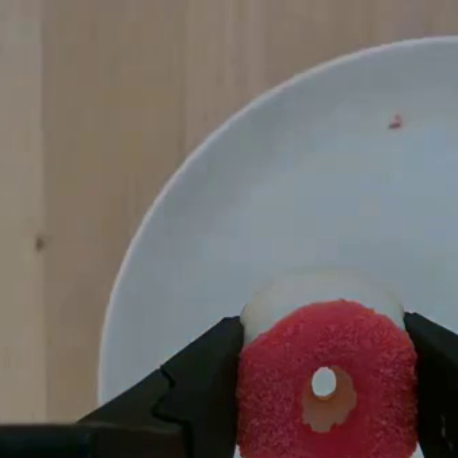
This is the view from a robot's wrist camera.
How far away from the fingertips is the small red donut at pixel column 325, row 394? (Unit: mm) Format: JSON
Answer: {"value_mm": 23}
